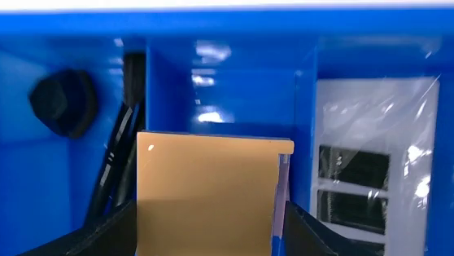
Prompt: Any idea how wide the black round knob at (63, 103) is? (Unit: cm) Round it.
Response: 4 cm

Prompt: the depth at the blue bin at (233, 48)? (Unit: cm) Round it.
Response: 16 cm

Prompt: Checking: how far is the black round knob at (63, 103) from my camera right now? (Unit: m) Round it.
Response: 0.19 m

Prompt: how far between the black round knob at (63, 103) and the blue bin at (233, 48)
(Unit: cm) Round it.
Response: 11 cm

